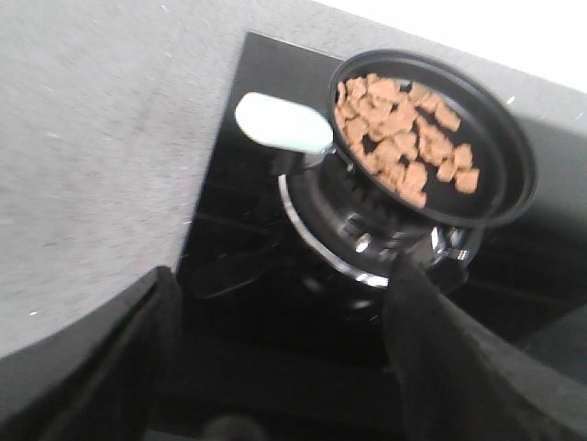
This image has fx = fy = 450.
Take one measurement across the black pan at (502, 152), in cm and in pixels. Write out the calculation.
True span: about 16.1 cm
Edges: (331, 79), (531, 199)
Span in the image = sqrt((531 - 331)^2 + (199 - 79)^2) = 233 px
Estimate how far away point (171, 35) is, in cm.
44.2
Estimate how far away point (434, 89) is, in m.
0.381
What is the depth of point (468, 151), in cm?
34.8
